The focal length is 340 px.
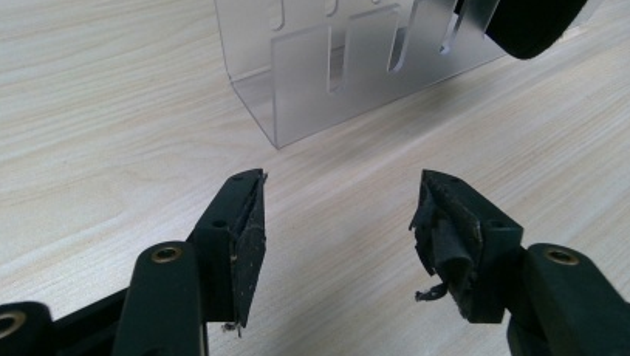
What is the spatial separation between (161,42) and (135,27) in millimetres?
29

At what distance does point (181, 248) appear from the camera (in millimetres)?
71

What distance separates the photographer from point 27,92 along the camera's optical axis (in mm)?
202

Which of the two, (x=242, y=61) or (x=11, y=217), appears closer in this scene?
(x=11, y=217)

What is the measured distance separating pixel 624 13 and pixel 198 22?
14.79 inches

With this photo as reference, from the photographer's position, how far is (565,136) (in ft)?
0.684

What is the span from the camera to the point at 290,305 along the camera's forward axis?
14.0 centimetres

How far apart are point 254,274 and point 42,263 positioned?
0.376 feet

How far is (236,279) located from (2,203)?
0.156 meters

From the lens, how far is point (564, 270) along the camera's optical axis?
63 mm

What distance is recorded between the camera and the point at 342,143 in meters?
0.194

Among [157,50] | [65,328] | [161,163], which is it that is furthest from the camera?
[157,50]

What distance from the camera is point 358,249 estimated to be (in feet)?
0.514

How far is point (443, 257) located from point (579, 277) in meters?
0.027

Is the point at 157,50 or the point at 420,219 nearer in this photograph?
the point at 420,219

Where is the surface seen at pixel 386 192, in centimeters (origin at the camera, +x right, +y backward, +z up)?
(3.7, -17.6, -0.8)

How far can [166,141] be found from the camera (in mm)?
187

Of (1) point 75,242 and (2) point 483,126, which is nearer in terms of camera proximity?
(1) point 75,242

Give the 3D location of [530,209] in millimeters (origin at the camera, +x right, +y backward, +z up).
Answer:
(113, -176, -17)

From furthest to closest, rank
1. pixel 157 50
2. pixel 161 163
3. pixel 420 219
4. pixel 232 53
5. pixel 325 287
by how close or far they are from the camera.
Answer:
pixel 157 50 > pixel 232 53 > pixel 161 163 > pixel 325 287 > pixel 420 219

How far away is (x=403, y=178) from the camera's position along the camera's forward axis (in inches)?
7.16

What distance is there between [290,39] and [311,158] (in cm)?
6.8

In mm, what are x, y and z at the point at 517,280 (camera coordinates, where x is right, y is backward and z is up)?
(44, -73, -22)
